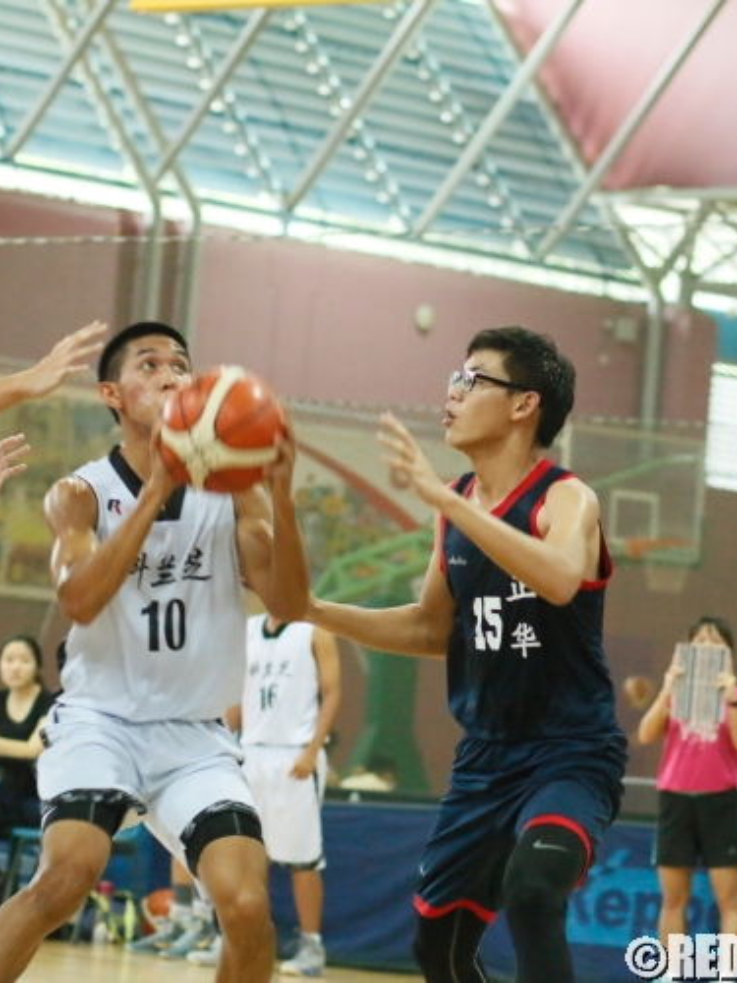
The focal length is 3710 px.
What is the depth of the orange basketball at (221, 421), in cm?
893.5
